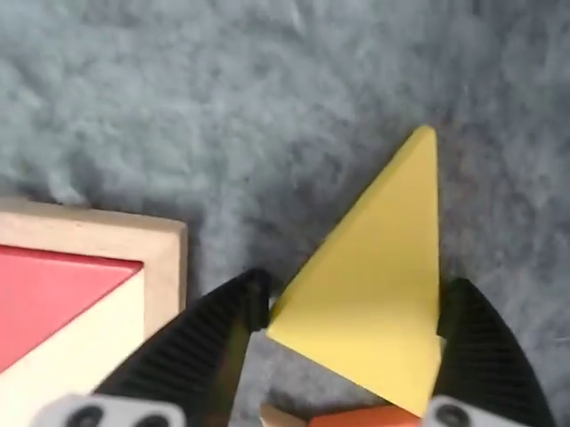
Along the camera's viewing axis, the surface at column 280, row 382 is 13 cm out.
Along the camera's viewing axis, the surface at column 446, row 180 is 10 cm out.
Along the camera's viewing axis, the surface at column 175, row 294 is 11 cm out.
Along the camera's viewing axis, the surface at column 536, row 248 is 11 cm out.
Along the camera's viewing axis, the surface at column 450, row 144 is 10 cm out.
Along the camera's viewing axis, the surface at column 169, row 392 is 8 cm out.
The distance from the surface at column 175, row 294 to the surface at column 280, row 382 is 5 cm.
